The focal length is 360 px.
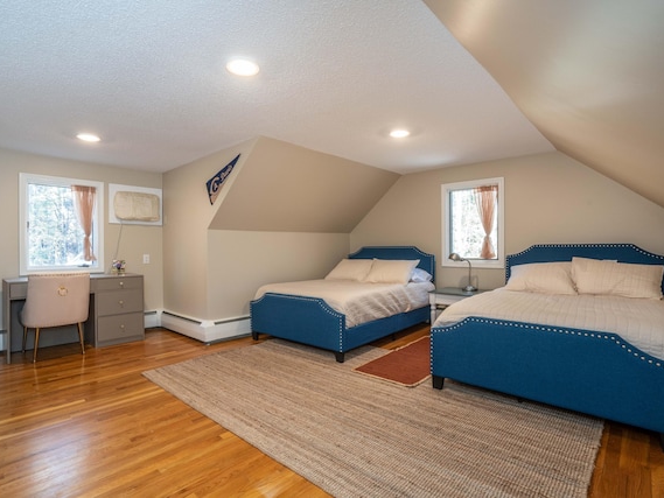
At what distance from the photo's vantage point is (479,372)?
2499 millimetres

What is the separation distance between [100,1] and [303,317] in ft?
9.24

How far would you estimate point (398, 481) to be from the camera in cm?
166

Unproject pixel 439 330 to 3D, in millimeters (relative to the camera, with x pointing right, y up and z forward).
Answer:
(815, -620, 2696)

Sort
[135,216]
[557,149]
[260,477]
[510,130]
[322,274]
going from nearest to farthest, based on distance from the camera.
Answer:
1. [260,477]
2. [510,130]
3. [557,149]
4. [135,216]
5. [322,274]

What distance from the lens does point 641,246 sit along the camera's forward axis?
3.47 meters

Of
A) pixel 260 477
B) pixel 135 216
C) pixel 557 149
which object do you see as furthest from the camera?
pixel 135 216

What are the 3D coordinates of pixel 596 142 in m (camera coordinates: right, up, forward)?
(1.80, 0.72, 2.41)

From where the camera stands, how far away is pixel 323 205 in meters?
4.87

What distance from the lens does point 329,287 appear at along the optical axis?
4.11 m

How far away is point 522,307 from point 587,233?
183cm

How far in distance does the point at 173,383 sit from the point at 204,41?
8.16 feet

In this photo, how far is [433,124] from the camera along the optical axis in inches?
119

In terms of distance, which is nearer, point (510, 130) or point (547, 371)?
point (547, 371)

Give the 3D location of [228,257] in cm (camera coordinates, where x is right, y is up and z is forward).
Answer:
(-124, -10, 423)

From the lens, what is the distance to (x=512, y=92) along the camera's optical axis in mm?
2272

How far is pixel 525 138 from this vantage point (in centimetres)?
341

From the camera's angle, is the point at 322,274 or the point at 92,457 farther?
the point at 322,274

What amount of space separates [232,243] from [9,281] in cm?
215

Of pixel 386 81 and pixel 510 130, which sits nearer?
pixel 386 81

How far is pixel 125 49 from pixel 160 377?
2457mm

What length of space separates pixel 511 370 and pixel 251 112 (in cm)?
263

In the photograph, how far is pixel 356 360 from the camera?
339 centimetres
